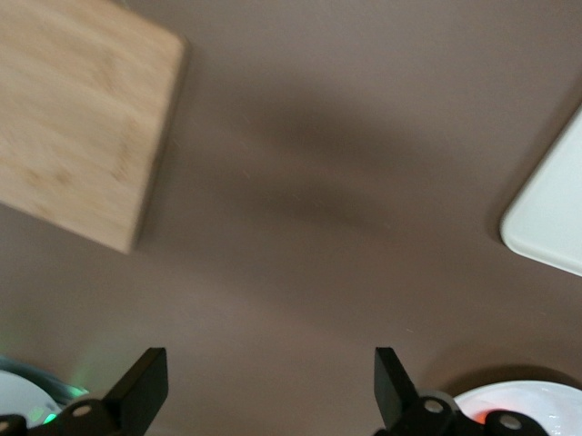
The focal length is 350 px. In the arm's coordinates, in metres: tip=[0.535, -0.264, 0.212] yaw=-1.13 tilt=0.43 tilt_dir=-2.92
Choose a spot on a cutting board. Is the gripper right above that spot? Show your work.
Cutting board: at (89, 70)
Spot straight below the gripper: (304, 177)
Gap right in the picture ~ -0.190 m
Gap up in the picture ~ 0.104 m
Picture right, in the arm's axes = (cos(yaw), sin(yaw)) = (cos(-1.13), sin(-1.13)) = (0.427, -0.904)
Picture up, in the arm's axes = (-sin(yaw), cos(yaw)) = (0.904, 0.427)
Move = gap right * picture right + gap up * picture up = -0.190 * (0.427, -0.904) + 0.104 * (0.904, 0.427) = (0.013, 0.216) m
Target = tip + move = (0.535, -0.264) + (0.013, 0.216) = (0.548, -0.048) m
Length of the move = sqrt(0.013**2 + 0.216**2) = 0.216 m
Lined up (within 0.02 m)? 0.216 >= 0.02, so no
